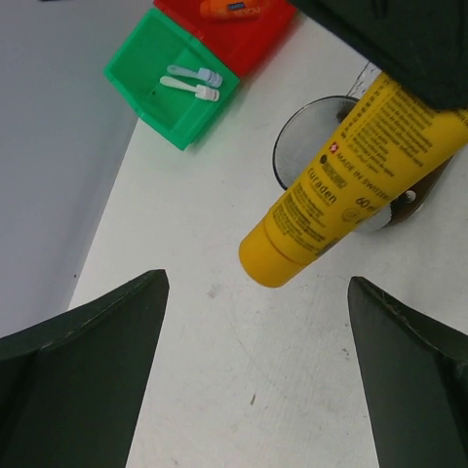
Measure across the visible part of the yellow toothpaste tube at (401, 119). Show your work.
Actual span ≈ 3.5 cm
Opposite edges: (373, 83), (437, 167)
Span in pixels = sqrt((437 - 373)^2 + (167 - 83)^2) = 106 px
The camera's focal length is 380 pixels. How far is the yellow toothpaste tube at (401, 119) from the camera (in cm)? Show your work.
Distance = focal length * actual span / span in pixels = 380 * 3.5 / 106 = 12.5 cm
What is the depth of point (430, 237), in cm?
35.3
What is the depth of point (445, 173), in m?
0.360
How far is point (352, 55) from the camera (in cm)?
44.3
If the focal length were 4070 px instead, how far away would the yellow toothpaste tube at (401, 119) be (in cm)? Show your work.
Distance = focal length * actual span / span in pixels = 4070 * 3.5 / 106 = 134.4 cm
